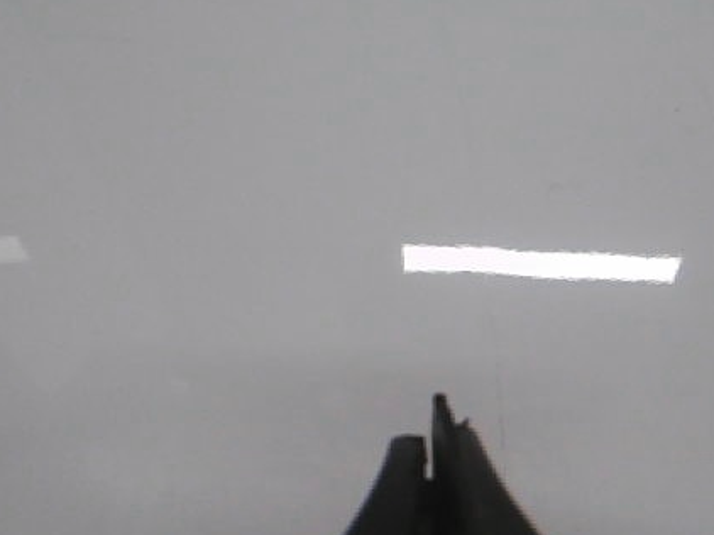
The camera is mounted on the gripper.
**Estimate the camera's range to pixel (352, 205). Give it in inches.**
It's roughly 12.8 inches from the lens.

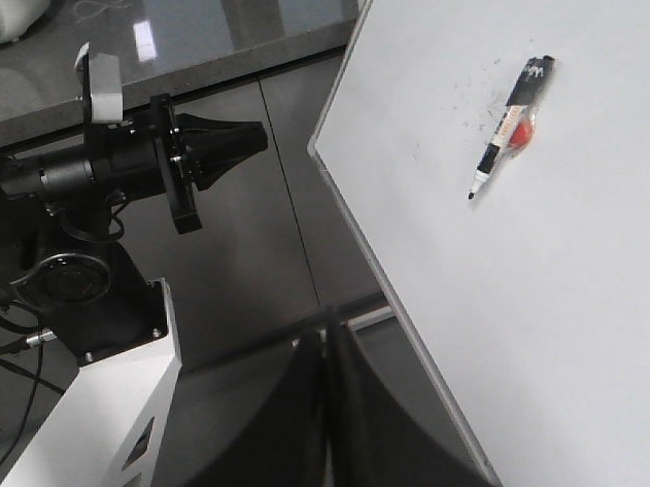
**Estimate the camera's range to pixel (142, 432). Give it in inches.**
It's roughly 21.0 inches from the lens.

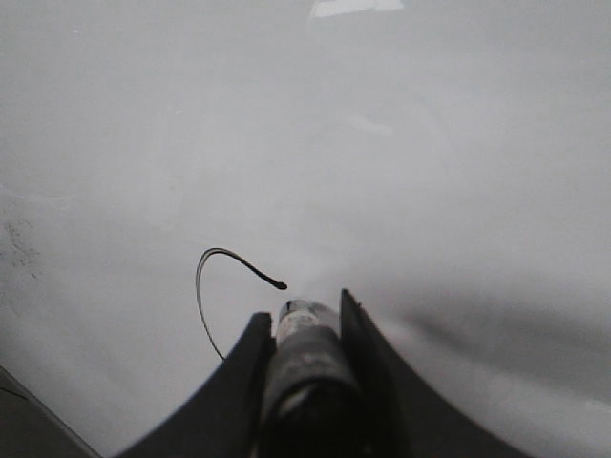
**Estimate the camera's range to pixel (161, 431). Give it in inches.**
It's roughly 2.7 inches from the lens.

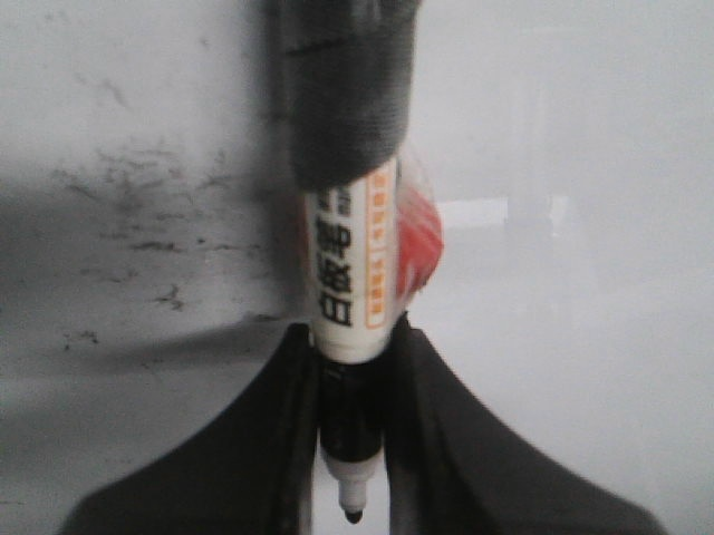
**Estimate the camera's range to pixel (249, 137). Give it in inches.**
It's roughly 4.3 inches from the lens.

